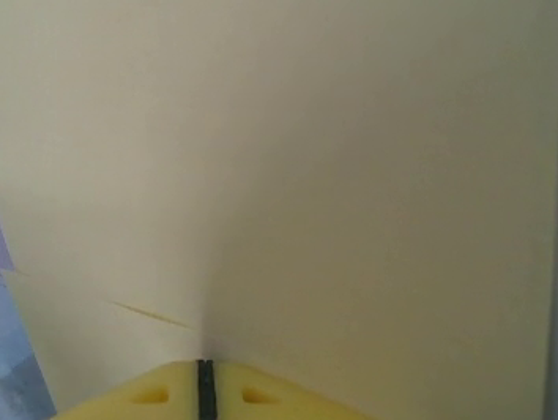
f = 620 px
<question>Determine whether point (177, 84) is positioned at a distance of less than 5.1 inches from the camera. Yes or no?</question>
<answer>yes</answer>
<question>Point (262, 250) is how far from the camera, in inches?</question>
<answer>~3.0 inches</answer>
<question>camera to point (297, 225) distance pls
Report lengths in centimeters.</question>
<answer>~7.1 centimeters</answer>
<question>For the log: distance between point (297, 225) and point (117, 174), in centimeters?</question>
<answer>~3.5 centimeters</answer>
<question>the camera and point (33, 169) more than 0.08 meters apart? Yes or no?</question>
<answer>yes</answer>
